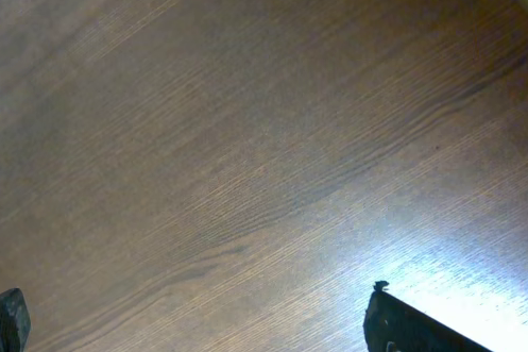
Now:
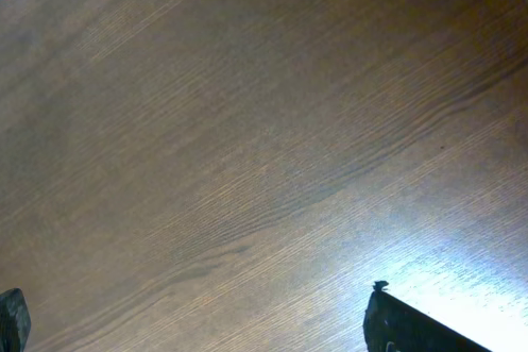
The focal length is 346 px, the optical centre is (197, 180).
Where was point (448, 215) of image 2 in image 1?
[444, 214]
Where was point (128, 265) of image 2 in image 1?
[125, 265]
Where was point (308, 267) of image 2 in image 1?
[305, 267]
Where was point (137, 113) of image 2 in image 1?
[134, 113]
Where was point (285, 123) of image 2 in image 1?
[281, 124]
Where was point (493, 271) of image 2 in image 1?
[489, 270]
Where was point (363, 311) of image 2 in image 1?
[362, 310]
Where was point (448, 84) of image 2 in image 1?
[444, 84]
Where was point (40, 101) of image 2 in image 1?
[37, 102]
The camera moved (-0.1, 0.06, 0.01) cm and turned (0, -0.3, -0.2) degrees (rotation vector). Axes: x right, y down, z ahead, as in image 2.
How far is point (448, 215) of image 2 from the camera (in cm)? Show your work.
In image 1: (444, 214)
Lens distortion: small
Without the rotation = (444, 214) rotated by (0, 0.3, 0.2) degrees = (447, 215)
Disparity in x = 447 - 448 = -1 px, too small to triangulate
Depth by eye ≈ 34.9 cm
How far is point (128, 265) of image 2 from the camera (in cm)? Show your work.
In image 1: (125, 265)
Lens distortion: small
Without the rotation = (125, 265) rotated by (0, 0.3, 0.2) degrees = (127, 265)
Disparity in x = 127 - 128 = -1 px, too small to triangulate
Depth by eye ≈ 39.1 cm
